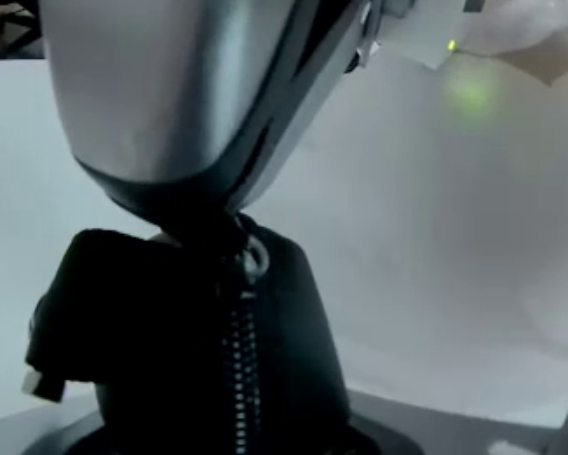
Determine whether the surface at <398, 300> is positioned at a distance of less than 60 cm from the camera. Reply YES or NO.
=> YES
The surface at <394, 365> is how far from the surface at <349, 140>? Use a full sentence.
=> From the surface at <349, 140> to the surface at <394, 365> it is 31.9 cm.
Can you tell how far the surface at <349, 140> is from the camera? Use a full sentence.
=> The distance from the camera to the surface at <349, 140> is 36.6 cm.
